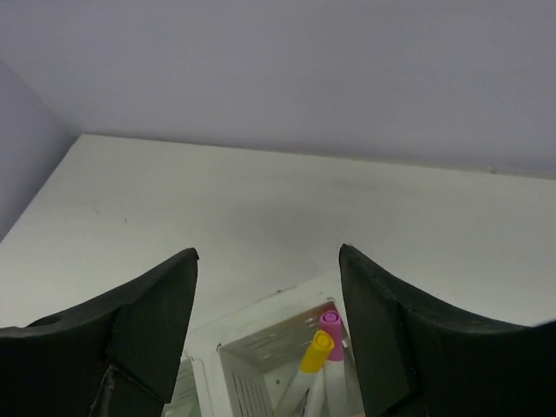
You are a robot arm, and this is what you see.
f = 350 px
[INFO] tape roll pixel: not in the image
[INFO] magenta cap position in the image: <330, 323>
